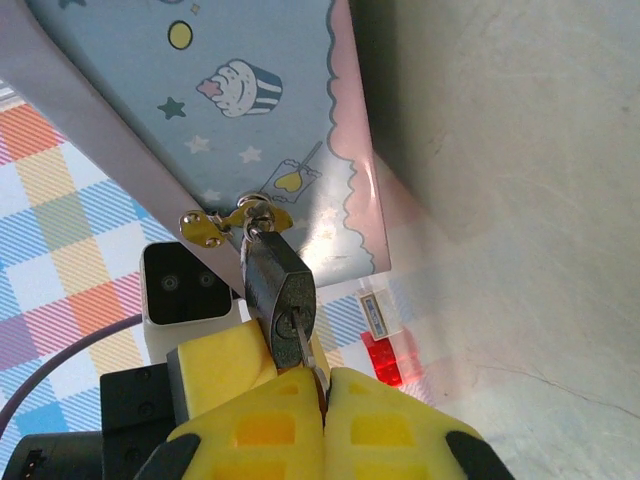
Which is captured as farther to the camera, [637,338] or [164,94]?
[164,94]

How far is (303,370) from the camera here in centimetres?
8.6

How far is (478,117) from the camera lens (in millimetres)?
102

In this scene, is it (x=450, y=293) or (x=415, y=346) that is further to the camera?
(x=415, y=346)

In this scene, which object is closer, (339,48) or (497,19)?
(497,19)

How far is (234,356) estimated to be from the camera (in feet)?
0.389

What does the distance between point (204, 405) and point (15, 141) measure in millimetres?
813

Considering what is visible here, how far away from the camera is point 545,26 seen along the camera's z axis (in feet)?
0.227

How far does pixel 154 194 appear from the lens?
0.129 metres

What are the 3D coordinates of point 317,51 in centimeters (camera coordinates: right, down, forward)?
(0.1, -5.1, 10.4)

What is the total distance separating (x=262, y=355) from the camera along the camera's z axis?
116 mm

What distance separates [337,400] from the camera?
74 mm

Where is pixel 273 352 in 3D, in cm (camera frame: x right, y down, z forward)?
(-1.2, 3.2, 11.2)

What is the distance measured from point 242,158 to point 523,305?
96 mm

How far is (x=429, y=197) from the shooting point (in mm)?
163

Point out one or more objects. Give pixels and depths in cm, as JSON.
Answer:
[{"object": "tin", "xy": [250, 110], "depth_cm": 11.3}, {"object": "gold latch", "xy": [232, 222], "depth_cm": 14.0}]

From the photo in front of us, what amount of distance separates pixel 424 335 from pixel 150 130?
22.9 centimetres

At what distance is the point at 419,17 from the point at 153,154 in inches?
3.51
